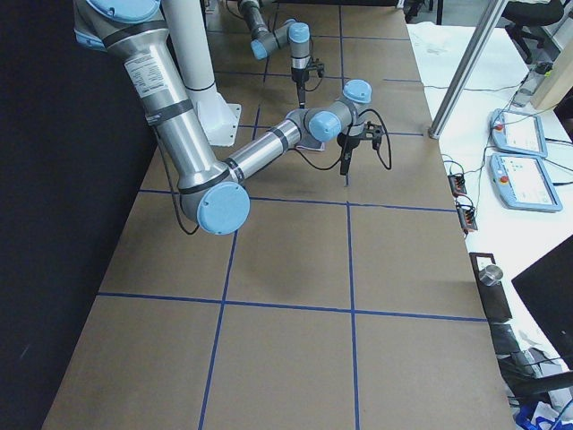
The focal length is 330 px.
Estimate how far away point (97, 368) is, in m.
0.916
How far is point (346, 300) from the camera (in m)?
1.028
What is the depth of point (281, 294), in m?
1.037
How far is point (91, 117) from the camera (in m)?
1.066
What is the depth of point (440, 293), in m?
1.039
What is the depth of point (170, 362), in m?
0.924
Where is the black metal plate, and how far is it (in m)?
(496, 305), 1.055 m
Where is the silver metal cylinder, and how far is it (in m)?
(491, 274), 1.094 m
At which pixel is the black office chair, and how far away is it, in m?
(520, 18), 3.056 m
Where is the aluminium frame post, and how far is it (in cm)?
(470, 64), 114.2 cm
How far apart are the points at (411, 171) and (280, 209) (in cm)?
55.6
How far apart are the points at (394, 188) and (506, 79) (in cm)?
120.9
